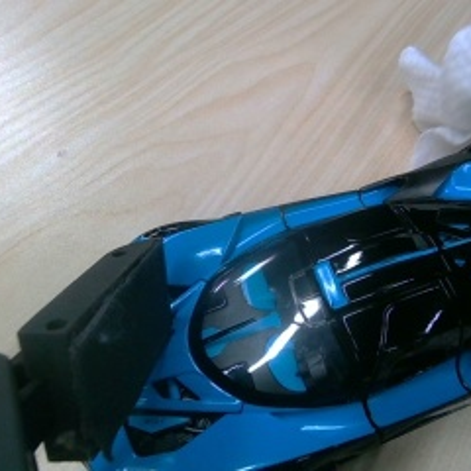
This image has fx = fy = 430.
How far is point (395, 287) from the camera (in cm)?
9.5
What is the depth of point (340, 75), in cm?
19.4
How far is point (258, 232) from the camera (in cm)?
11.3
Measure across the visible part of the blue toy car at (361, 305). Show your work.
True span ≈ 6.3 cm
Endpoints: (329, 196), (399, 435)
Span in pixels = √((399 - 329)² + (435 - 196)²) = 249 px
